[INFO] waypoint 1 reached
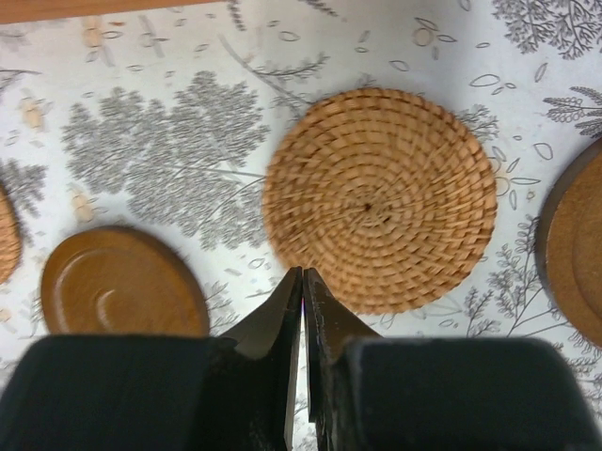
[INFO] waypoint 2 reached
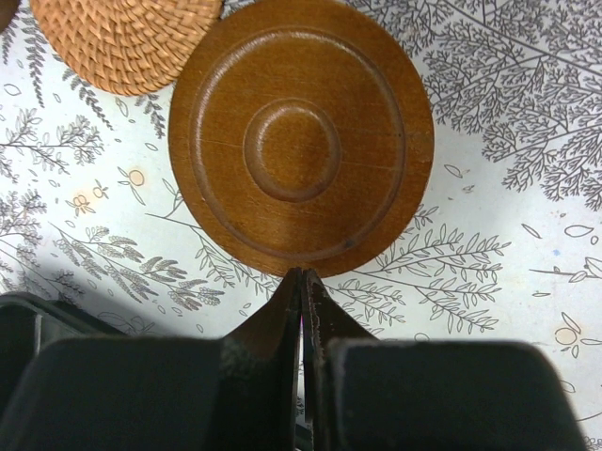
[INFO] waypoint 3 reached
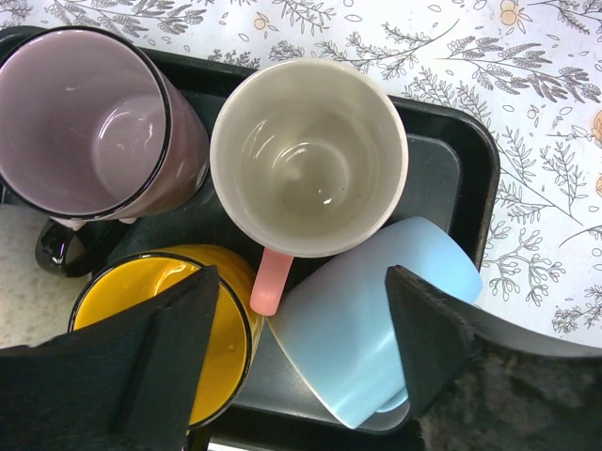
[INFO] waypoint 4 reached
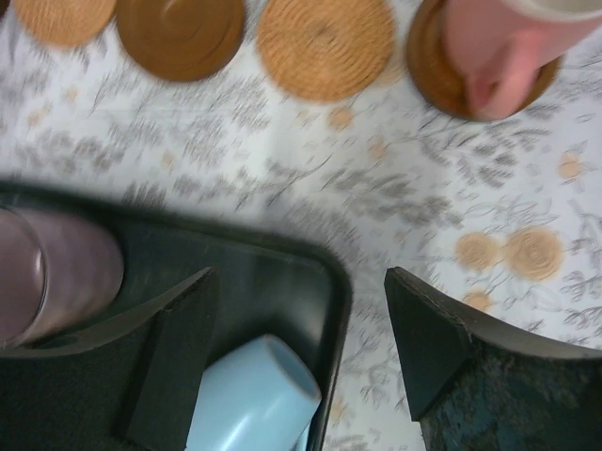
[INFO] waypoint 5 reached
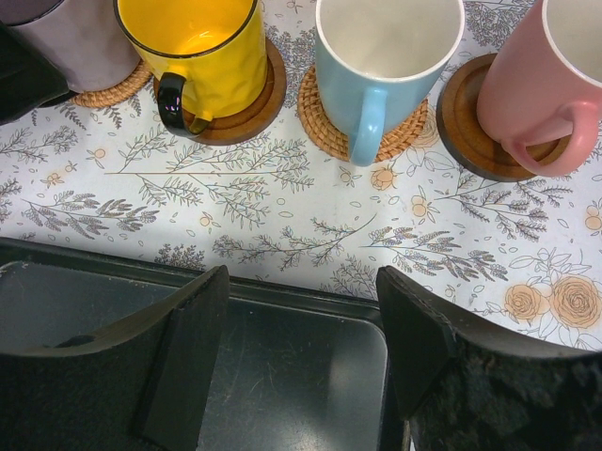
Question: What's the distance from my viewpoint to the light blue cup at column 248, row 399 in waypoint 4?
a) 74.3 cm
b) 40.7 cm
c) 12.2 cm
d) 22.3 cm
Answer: d) 22.3 cm

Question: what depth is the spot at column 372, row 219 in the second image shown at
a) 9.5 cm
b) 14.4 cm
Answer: b) 14.4 cm

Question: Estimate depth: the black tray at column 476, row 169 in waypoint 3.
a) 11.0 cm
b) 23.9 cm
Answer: b) 23.9 cm

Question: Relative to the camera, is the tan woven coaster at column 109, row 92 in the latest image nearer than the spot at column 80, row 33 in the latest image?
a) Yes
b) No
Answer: b) No

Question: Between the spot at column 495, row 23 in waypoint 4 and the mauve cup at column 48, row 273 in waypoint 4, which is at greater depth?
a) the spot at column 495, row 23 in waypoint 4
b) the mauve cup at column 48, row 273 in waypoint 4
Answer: b) the mauve cup at column 48, row 273 in waypoint 4

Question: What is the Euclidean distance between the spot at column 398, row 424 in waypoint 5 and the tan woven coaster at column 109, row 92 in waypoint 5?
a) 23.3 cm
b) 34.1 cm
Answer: b) 34.1 cm

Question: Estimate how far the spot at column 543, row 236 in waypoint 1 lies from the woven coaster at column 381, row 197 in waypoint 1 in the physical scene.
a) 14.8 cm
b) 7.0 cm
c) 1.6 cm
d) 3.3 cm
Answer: b) 7.0 cm

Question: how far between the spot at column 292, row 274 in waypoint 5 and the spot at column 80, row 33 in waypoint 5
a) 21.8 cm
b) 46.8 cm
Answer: a) 21.8 cm

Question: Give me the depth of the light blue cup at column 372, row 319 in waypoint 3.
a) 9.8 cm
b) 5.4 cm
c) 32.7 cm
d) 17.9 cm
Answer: d) 17.9 cm

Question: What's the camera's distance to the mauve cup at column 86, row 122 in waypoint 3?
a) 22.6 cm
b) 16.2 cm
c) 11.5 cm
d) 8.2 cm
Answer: a) 22.6 cm

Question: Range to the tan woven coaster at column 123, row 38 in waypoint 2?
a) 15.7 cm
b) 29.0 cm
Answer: a) 15.7 cm

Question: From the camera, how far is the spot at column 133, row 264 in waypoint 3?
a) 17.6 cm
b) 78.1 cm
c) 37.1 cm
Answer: a) 17.6 cm

